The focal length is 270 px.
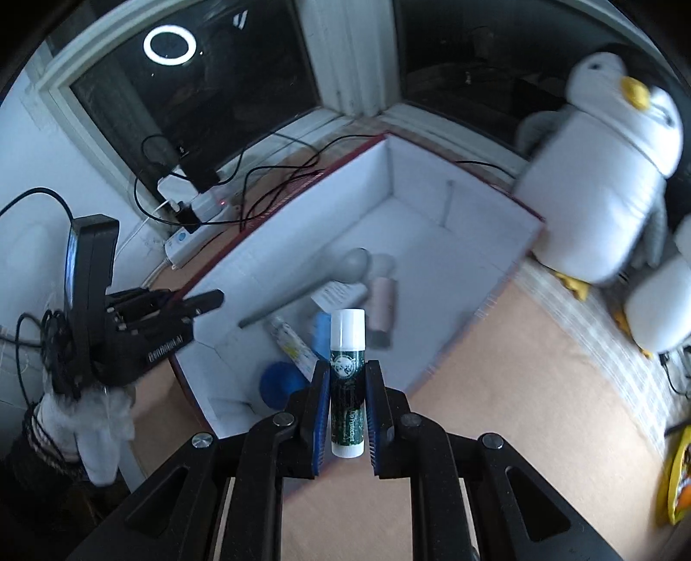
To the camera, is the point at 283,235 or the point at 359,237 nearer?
the point at 283,235

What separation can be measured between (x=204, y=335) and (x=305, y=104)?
1.451 feet

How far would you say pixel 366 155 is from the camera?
0.247 metres

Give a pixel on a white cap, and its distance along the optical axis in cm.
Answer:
[348, 345], 11.2 cm

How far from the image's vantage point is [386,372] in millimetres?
245

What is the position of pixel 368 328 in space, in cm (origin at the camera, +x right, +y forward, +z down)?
(2.1, 24.9, 2.7)

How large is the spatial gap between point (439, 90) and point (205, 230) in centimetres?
44.2

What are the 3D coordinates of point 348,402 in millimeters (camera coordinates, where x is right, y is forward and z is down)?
(1, 107, 43)

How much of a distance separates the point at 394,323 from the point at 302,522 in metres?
0.228

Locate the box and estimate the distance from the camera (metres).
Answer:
(410, 225), 0.307 metres

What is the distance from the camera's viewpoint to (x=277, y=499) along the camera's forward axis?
0.153ft

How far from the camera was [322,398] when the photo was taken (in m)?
0.089

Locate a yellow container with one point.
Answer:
[674, 483]

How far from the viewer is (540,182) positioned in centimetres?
20.6

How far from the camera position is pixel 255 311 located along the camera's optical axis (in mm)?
290

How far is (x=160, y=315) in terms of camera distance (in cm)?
17.0

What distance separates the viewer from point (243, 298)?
0.270 m

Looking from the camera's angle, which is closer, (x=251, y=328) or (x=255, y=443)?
(x=255, y=443)

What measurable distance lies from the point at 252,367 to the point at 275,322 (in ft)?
0.183

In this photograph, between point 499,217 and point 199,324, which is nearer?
point 499,217
